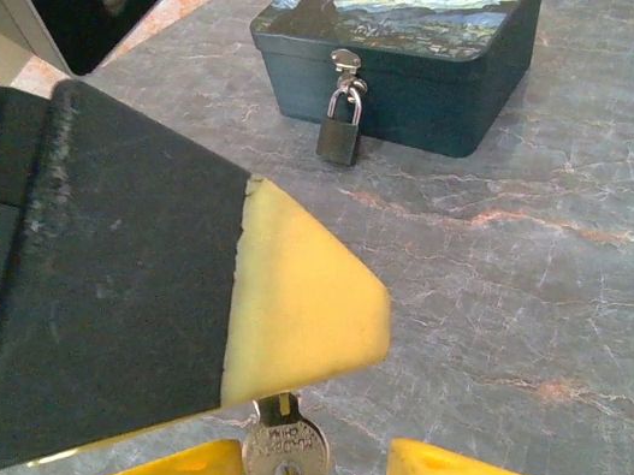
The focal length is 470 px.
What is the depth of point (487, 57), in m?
0.263
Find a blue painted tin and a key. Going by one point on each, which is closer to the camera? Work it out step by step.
Blue painted tin: at (454, 96), depth ≈ 28.2 cm
Key: at (282, 451), depth ≈ 9.3 cm
Depths: 9.3 < 28.2
Answer: key
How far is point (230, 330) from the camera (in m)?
0.067
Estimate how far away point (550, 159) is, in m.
0.303
